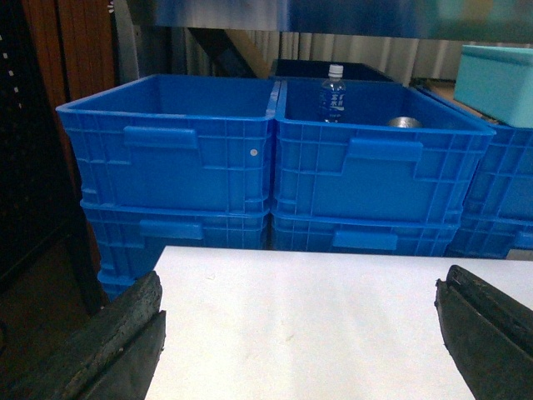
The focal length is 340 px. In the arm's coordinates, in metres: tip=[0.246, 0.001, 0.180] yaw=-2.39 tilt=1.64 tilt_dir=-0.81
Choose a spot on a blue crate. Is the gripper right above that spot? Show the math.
Blue crate: pixel (161, 141)
Spot straight below the gripper: below the image
Offset right in the image ≈ -0.163 m
Offset up in the image ≈ 0.386 m
Image right, in the arm's axes = (cos(yaw), sin(yaw)) = (cos(-2.39), sin(-2.39)) = (-0.731, -0.683)
Image up, in the arm's axes = (-sin(yaw), cos(yaw)) = (0.683, -0.731)
Move = offset right · image right + offset up · image up = -0.163 · (-0.731, -0.683) + 0.386 · (0.683, -0.731) = (0.383, -0.171) m
Goal = tip + move = (0.246, 0.001) + (0.383, -0.171) = (0.629, -0.170) m
Length of the move = √(0.383² + (-0.171)²) = 0.419 m
Lined up (within 0.02 m)? 0.419 ≥ 0.02, so no
